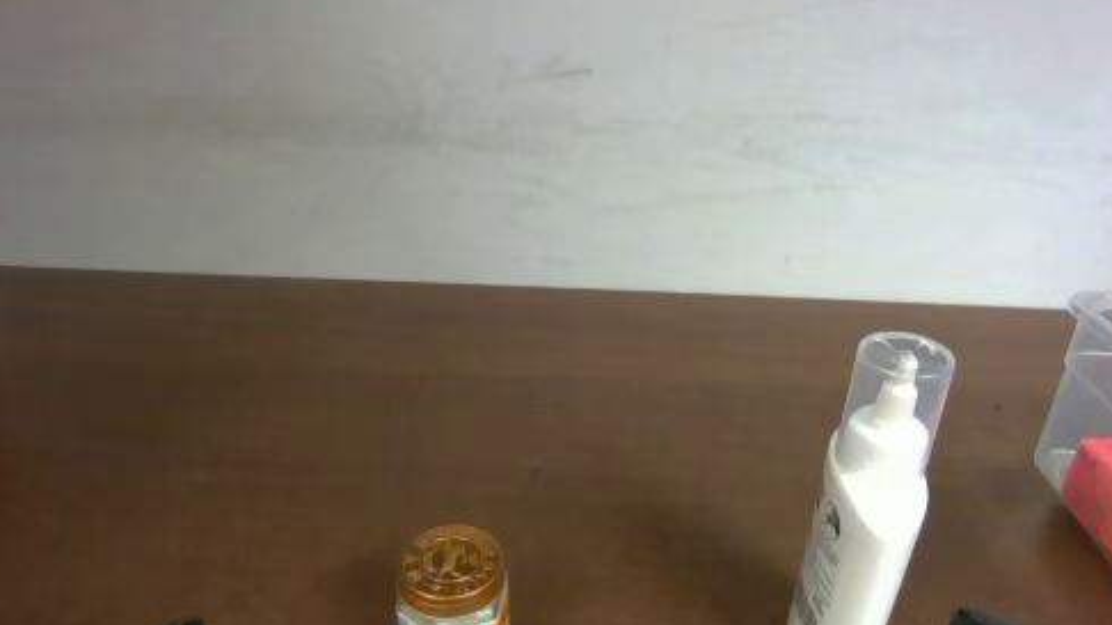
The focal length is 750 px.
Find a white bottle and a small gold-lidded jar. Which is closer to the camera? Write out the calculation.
White bottle: at (875, 493), depth: about 23.9 cm
Small gold-lidded jar: at (454, 616), depth: about 26.6 cm
Comparison: 23.9 < 26.6
Answer: white bottle
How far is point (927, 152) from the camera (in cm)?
57.1
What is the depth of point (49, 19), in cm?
55.4
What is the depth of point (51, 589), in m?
0.328
